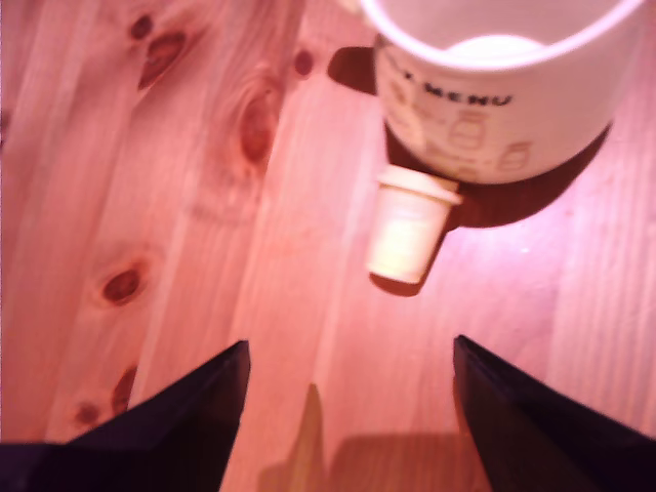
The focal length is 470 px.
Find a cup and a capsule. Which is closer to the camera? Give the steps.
Cup: pixel (492, 93), depth ≈ 12.9 cm
Capsule: pixel (410, 224), depth ≈ 18.2 cm
Depths: 12.9 < 18.2
Closer to the camera: cup
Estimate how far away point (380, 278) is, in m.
0.211
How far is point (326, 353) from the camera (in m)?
0.214
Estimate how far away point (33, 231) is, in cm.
28.0
